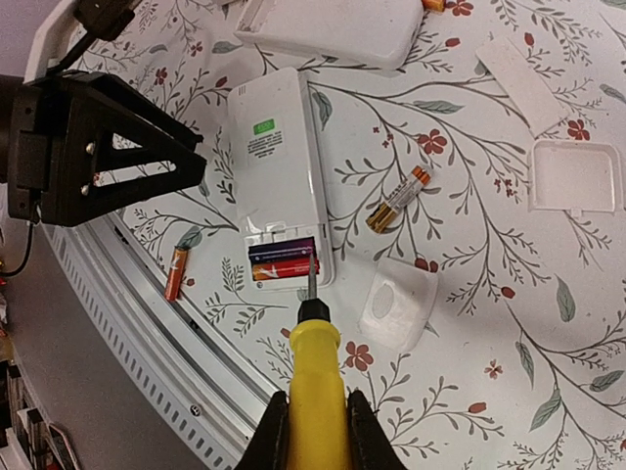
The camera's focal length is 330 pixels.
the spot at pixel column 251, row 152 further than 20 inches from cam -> no
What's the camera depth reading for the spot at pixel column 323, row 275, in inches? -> 7.5 inches
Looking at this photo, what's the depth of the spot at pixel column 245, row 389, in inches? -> 8.8 inches
